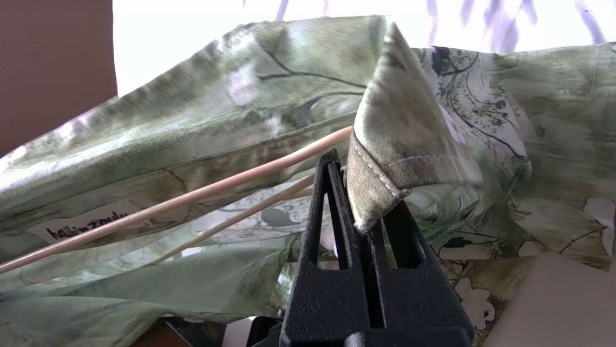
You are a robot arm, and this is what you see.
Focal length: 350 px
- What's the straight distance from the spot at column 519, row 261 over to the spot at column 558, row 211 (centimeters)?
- I'd say 6.0 cm.
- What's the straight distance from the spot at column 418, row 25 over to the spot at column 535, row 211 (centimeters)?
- I'd say 18.7 cm.
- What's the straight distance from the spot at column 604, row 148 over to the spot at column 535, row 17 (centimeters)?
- I'd say 11.1 cm.
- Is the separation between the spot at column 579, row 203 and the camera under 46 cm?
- Yes.
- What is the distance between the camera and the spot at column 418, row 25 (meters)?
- Looks like 0.313 m.
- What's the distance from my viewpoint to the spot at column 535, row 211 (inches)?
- Approximately 10.1 in.
